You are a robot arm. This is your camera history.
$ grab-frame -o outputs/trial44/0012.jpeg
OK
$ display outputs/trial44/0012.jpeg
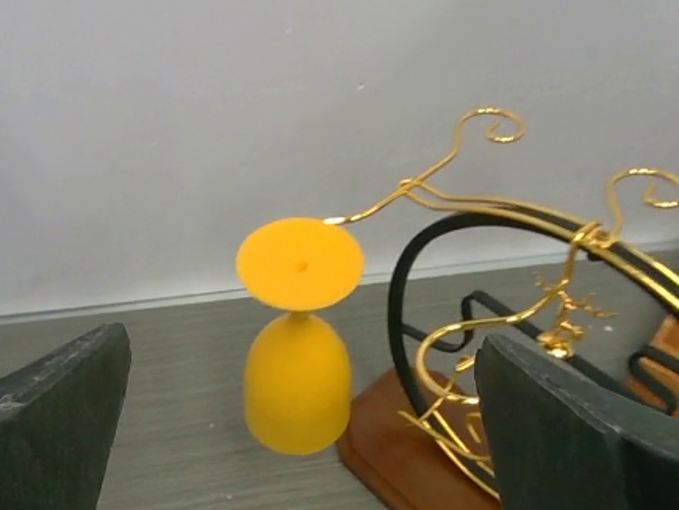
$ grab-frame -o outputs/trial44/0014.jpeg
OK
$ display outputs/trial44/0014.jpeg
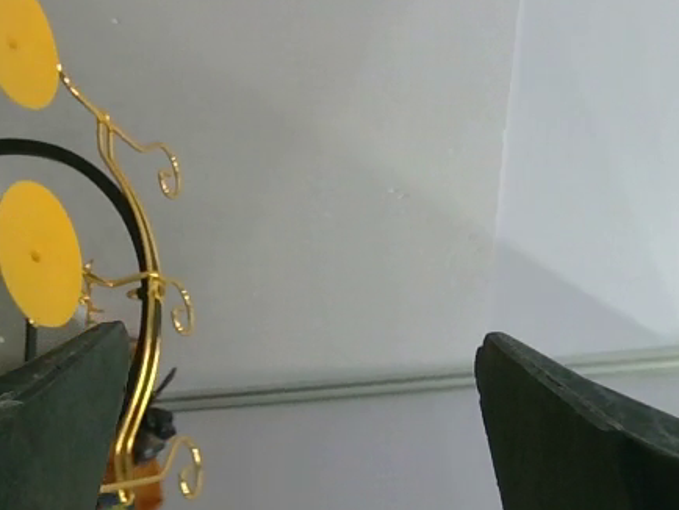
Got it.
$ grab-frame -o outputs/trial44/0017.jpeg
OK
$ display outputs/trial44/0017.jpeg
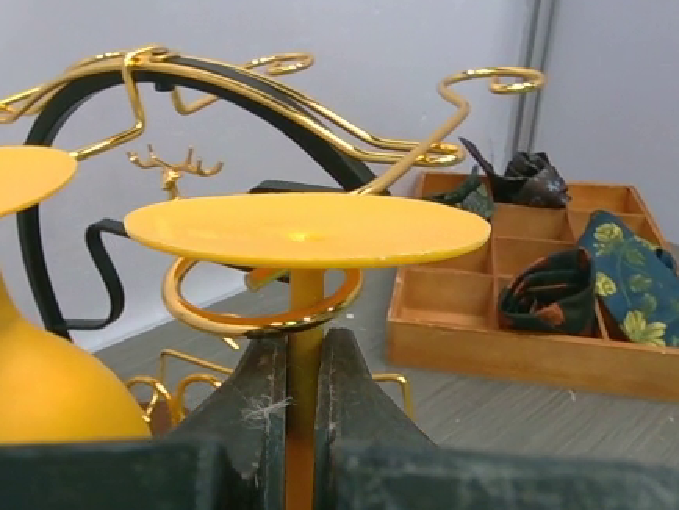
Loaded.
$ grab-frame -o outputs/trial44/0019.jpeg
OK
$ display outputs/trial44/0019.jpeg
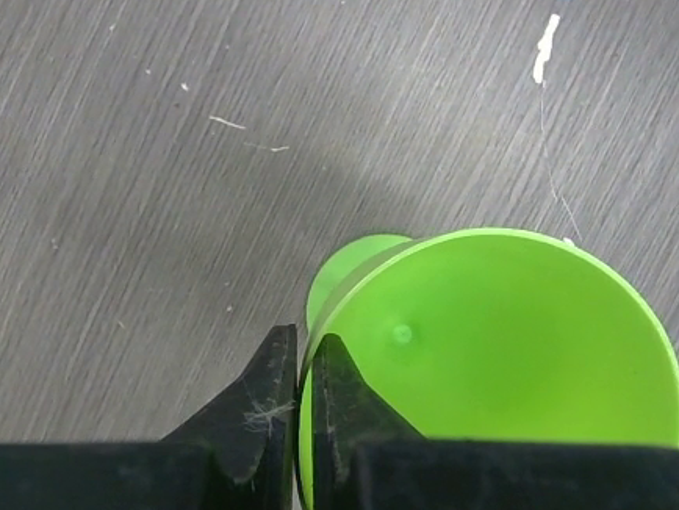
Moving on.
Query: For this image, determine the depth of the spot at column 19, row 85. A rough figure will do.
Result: approximately 27 centimeters
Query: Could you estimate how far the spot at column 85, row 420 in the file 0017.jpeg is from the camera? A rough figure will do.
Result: approximately 21 centimeters
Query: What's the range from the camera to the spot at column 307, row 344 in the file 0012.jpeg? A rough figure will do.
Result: approximately 40 centimeters
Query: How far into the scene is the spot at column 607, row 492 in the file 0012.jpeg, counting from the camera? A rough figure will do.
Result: approximately 9 centimeters
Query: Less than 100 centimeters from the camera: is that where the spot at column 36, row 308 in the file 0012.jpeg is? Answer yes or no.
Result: yes
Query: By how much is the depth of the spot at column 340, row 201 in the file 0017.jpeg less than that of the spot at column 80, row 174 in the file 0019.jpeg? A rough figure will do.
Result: 12 centimeters
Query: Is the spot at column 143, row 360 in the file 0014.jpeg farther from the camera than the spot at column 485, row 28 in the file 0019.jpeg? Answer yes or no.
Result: yes
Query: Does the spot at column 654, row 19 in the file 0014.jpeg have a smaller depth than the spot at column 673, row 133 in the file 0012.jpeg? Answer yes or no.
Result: yes
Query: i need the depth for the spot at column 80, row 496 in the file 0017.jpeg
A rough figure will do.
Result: approximately 3 centimeters
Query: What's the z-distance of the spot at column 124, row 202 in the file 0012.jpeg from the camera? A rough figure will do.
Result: approximately 59 centimeters
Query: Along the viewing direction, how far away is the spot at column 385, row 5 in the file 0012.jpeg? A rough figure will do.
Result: approximately 52 centimeters
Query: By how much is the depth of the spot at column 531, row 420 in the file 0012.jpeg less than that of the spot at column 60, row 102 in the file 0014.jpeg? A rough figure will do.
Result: 47 centimeters
